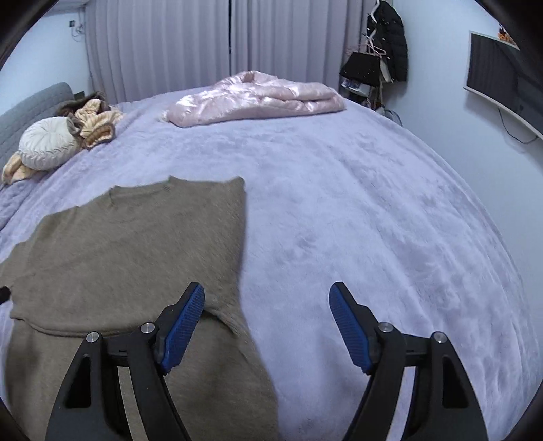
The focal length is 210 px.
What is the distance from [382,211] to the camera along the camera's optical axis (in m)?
0.259

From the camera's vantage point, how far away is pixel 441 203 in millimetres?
263

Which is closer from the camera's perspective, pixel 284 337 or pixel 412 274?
pixel 284 337

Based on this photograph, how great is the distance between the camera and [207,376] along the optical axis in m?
0.128

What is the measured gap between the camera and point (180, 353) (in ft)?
0.229

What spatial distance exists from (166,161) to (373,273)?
1.320ft

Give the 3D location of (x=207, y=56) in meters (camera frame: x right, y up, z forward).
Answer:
(-0.447, 1.349, 1.141)

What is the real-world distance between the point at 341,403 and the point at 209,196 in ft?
0.906

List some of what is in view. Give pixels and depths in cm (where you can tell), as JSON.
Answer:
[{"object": "screen", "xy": [499, 75]}, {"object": "wall", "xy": [425, 56]}, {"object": "sweater", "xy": [128, 244], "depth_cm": 22.0}]

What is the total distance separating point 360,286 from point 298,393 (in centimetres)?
11.7

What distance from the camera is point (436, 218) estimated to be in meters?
0.238

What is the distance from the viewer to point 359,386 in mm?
119

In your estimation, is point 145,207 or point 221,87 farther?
point 221,87

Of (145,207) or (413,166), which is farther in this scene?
(413,166)

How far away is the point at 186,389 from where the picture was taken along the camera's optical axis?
11.8 cm

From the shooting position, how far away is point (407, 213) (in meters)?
0.249

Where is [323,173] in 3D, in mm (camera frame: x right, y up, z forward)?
(94, 95, 322)

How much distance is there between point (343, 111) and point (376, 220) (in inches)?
22.91
